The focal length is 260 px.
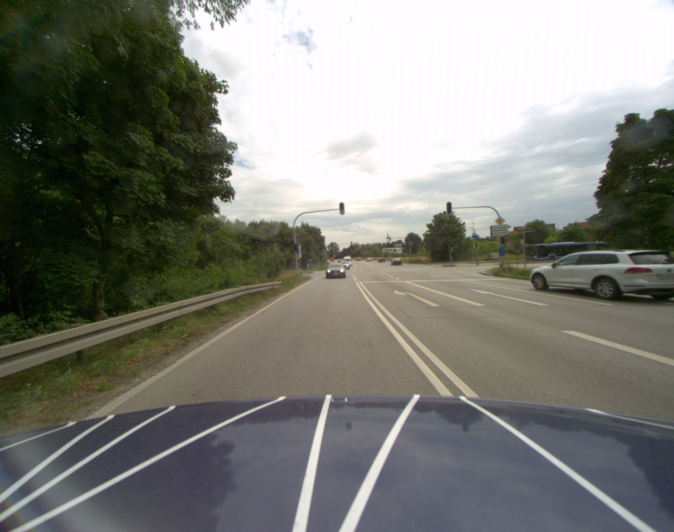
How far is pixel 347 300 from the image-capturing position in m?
11.2

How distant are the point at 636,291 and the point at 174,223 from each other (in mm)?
14367

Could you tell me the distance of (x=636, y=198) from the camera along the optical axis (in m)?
18.1

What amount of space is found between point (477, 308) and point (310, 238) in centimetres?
5002

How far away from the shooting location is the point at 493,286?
49.2 ft

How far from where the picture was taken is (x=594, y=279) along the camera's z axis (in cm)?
939

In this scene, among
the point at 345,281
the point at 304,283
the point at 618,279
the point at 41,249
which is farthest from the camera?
the point at 345,281

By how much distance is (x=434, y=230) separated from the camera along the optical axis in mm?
54527

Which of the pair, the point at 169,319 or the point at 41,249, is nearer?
the point at 169,319

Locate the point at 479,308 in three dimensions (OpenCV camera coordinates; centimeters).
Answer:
(468, 138, 872)

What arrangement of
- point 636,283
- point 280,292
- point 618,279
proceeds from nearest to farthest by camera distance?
point 636,283, point 618,279, point 280,292

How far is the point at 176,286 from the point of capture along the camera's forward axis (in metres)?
9.52

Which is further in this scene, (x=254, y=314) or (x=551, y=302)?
(x=551, y=302)

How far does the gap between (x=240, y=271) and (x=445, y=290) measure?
477 inches

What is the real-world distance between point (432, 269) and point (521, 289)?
67.4 ft

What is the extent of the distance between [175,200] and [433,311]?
9.19 metres

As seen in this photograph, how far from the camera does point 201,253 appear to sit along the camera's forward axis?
20026 millimetres

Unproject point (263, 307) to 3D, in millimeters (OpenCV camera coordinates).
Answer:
(-2754, 1530, 9614)

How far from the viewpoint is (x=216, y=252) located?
20.1m

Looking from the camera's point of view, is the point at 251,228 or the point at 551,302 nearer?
the point at 551,302

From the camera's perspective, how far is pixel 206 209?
8702 millimetres

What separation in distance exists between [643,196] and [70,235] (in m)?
29.0

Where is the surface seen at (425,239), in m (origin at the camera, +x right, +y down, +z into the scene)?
(18.22, -5.62, 54.46)
